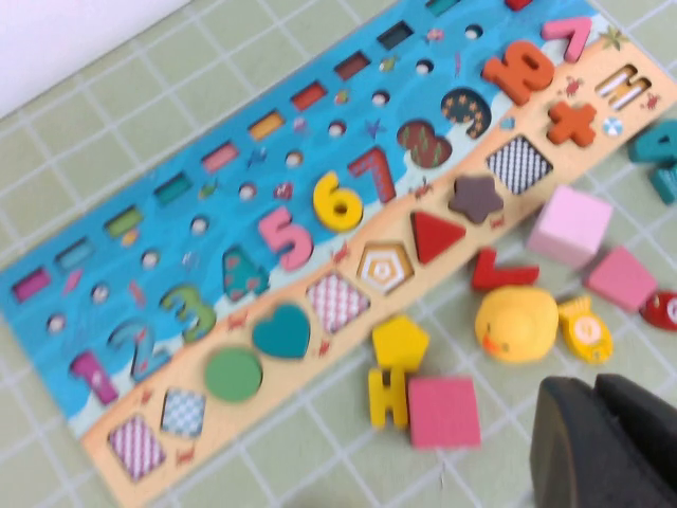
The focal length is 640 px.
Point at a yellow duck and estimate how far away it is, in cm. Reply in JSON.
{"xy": [516, 324], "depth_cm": 36.0}
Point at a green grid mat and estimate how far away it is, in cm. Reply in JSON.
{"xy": [128, 107], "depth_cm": 46.8}
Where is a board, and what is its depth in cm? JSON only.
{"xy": [316, 200], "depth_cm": 42.3}
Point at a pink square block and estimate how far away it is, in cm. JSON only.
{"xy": [444, 411], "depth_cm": 35.6}
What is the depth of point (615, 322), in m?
0.40
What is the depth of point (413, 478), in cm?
37.4
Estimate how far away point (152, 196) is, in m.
0.44
